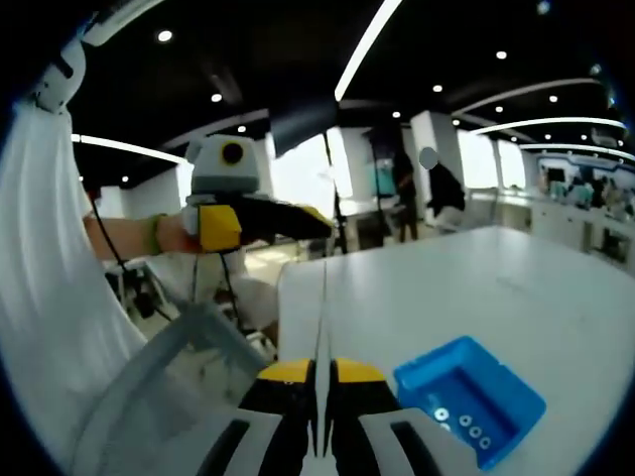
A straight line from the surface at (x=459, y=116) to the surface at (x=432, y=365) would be 4.835m long.
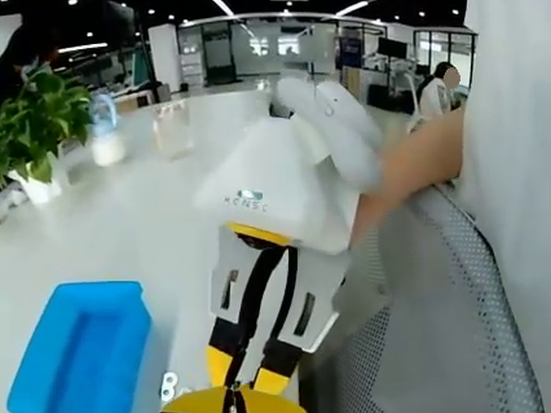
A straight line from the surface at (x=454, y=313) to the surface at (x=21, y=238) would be 0.731m long.
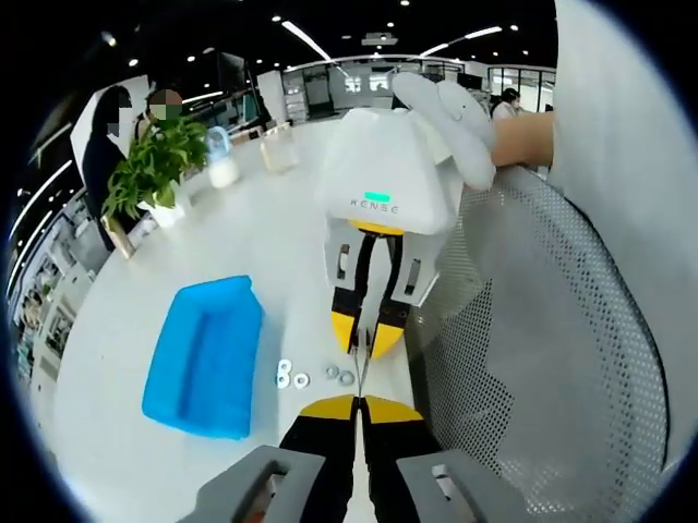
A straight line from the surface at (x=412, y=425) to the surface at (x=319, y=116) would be 5.847m long.
